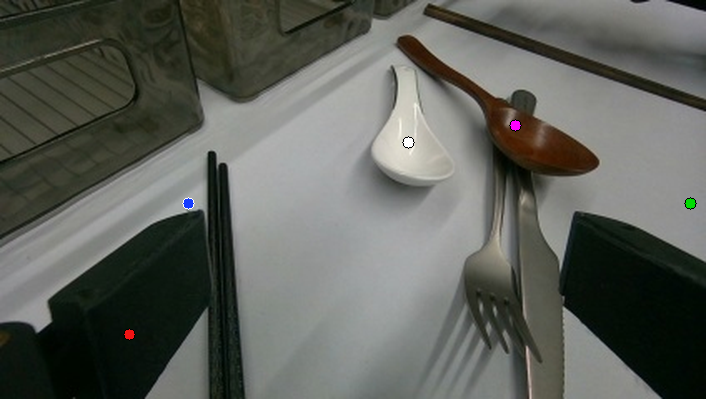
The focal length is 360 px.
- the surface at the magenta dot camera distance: 20.2 cm
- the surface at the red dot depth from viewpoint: 6.0 cm
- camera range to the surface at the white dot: 19.8 cm
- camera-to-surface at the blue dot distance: 16.8 cm
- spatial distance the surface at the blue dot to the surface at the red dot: 11.6 cm
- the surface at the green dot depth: 20.3 cm
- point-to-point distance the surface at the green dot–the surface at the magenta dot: 11.0 cm
